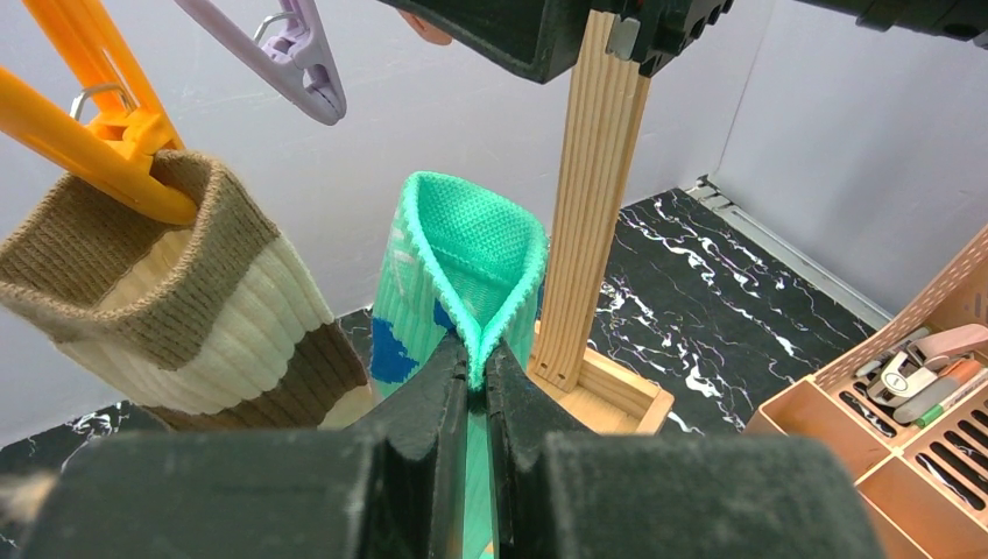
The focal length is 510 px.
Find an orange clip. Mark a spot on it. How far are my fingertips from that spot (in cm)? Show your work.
Where the fingertips would meet: at (476, 344), depth ≈ 14.9 cm
Orange clip: at (104, 150), depth ≈ 9.8 cm
Ahead = object depth - fingertip depth = 9.8 - 14.9 = -5.1 cm
Right of the fingertips ≈ -7.2 cm
Down from the fingertips ≈ -4.4 cm
Straight-line distance = sqrt(ahead^2 + right^2 + down^2) = sqrt((-5.1)^2 + (-7.2)^2 + (-4.4)^2) = 9.9 cm
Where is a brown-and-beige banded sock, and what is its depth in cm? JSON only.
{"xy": [183, 309], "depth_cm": 11.1}
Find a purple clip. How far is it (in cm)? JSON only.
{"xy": [293, 58], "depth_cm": 14.0}
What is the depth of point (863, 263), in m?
0.66
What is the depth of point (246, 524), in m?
0.03
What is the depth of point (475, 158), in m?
0.59
